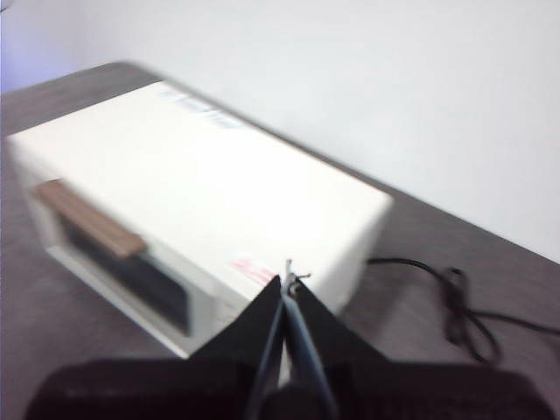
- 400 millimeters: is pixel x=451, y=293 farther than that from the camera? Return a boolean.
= true
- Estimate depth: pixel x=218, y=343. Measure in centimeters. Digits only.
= 8.5
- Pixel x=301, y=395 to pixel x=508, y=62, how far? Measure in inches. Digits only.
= 25.2
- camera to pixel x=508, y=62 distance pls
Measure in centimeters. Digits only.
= 58.0
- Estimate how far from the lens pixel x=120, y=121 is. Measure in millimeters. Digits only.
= 460
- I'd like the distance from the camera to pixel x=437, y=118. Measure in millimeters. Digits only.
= 678
